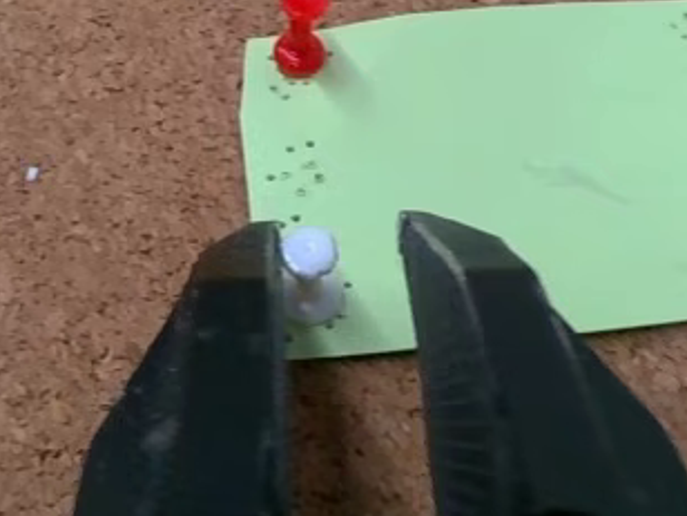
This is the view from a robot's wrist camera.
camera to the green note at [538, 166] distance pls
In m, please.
0.123
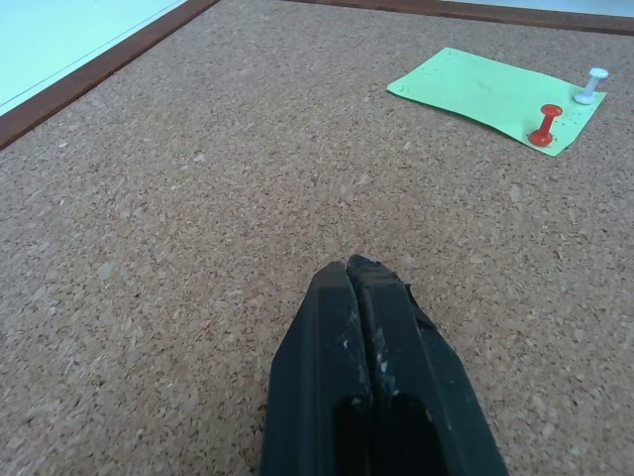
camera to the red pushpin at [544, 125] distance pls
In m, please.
0.138
